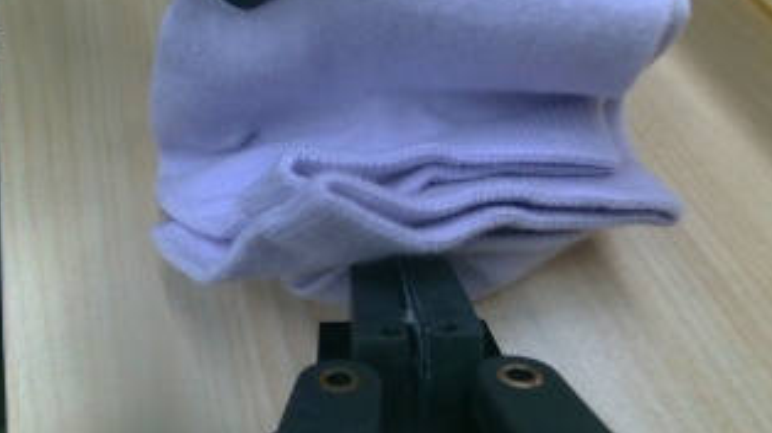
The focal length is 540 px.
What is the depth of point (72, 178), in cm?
14.3
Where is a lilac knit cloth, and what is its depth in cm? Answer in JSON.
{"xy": [389, 121], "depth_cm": 9.2}
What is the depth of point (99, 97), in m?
0.155
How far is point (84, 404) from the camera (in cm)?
11.5
